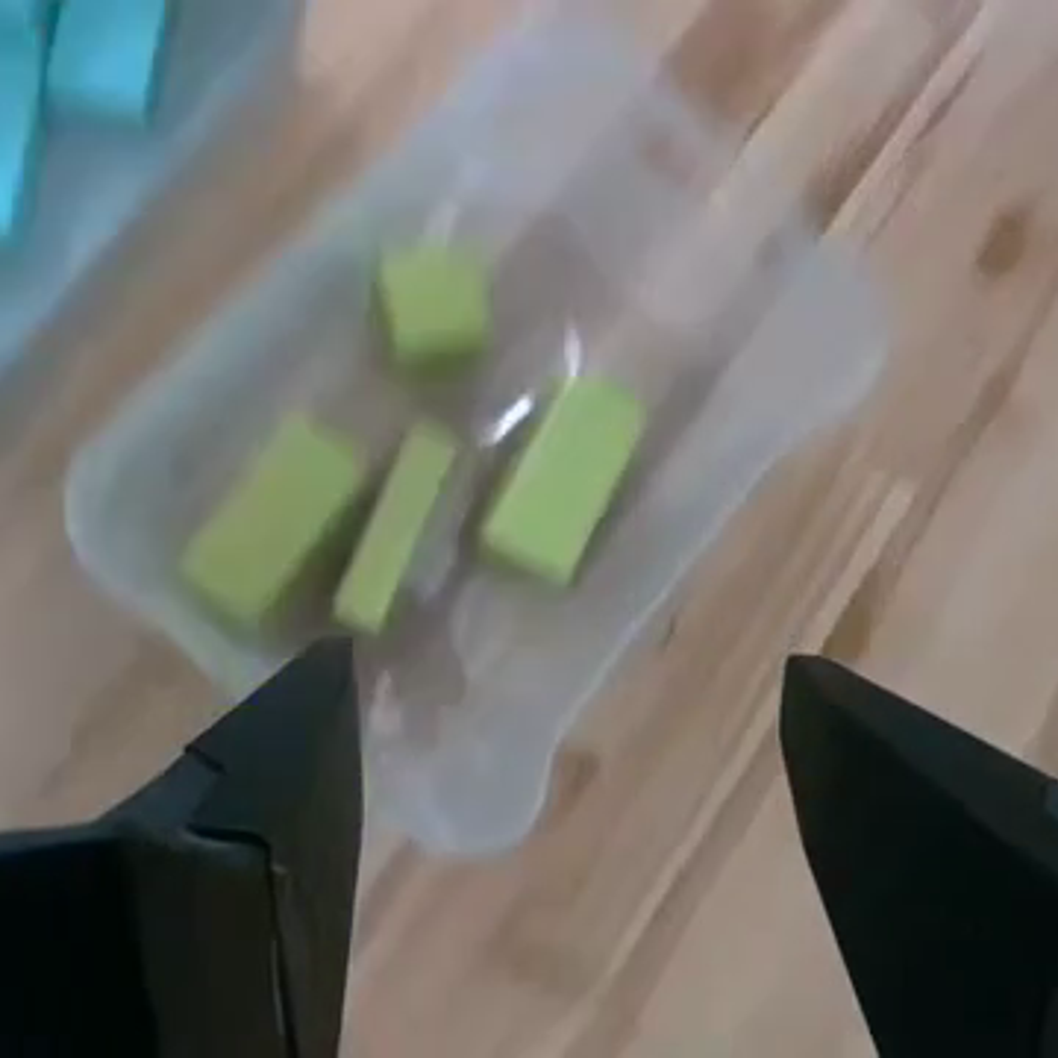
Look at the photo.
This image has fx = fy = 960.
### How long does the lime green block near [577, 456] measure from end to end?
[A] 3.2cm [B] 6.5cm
[B]

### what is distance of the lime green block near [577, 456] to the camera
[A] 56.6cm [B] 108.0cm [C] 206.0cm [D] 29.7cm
[D]

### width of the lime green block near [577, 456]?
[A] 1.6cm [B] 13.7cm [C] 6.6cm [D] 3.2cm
[D]

